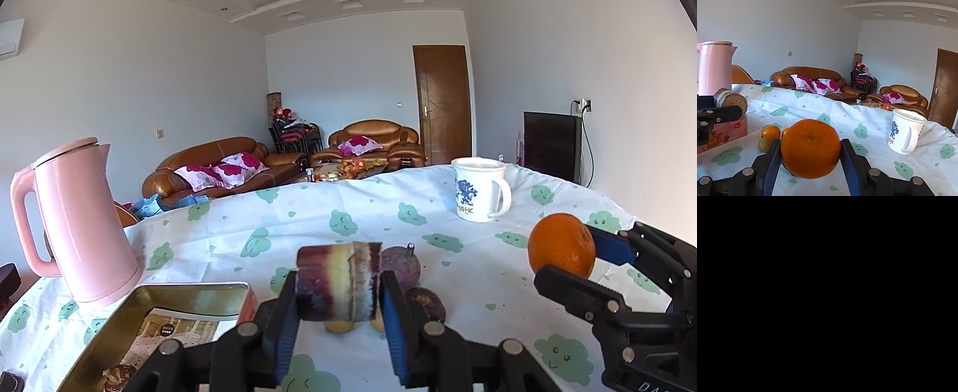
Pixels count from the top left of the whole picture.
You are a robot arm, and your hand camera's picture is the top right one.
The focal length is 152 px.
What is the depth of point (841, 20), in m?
3.828
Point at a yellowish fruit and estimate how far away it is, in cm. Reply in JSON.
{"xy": [764, 144], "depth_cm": 26.6}
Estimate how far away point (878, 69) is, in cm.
411.6
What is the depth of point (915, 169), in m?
0.248
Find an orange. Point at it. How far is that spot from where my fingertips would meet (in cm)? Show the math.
Where the fingertips would meet: at (811, 144), depth ≈ 12.9 cm
Orange: at (810, 148), depth ≈ 9.8 cm
Forward = object depth − fingertip depth = 9.8 − 12.9 = -3.1 cm
Right of the fingertips ≈ -0.1 cm
Down from the fingertips ≈ -0.7 cm
Straight-line distance = √(forward² + right² + down²) = √((-3.1)² + (-0.1)² + (-0.7)²) = 3.2 cm
